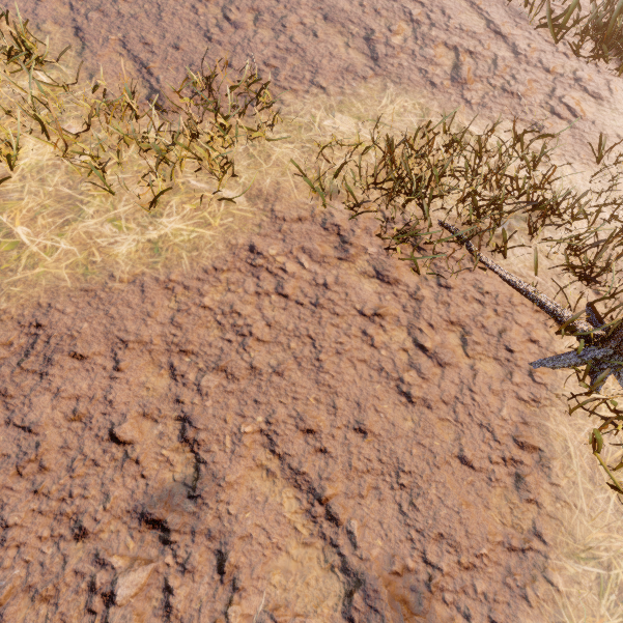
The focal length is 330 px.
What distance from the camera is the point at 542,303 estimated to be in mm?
2994

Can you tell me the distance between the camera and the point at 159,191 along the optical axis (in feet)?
10.6

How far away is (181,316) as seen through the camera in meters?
2.57

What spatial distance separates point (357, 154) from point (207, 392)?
10.2ft

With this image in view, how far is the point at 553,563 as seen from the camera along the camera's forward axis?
2.00 meters

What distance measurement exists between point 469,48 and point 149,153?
15.4 feet

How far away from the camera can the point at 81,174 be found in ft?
10.3

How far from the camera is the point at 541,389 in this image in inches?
104

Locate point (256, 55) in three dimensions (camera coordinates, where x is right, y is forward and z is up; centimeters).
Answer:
(-73, 432, 337)

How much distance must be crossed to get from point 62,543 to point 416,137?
14.8ft

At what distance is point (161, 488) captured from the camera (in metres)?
1.93

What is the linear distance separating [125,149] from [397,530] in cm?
408

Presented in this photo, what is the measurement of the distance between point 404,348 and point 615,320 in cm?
167

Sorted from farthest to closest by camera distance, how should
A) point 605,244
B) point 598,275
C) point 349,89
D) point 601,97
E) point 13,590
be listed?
point 601,97
point 349,89
point 605,244
point 598,275
point 13,590

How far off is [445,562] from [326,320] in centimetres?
171

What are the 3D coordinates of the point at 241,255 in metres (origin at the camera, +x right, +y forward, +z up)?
(-0.64, 2.97, 0.50)

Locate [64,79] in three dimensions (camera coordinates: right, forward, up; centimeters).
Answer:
(-283, 374, 266)

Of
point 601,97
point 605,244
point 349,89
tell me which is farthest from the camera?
point 601,97

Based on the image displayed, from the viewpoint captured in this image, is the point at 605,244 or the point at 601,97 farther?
the point at 601,97

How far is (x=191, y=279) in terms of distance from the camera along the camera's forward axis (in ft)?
9.08

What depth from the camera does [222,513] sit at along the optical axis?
1908 millimetres

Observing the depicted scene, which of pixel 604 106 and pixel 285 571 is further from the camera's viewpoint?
pixel 604 106

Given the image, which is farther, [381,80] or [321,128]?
[381,80]
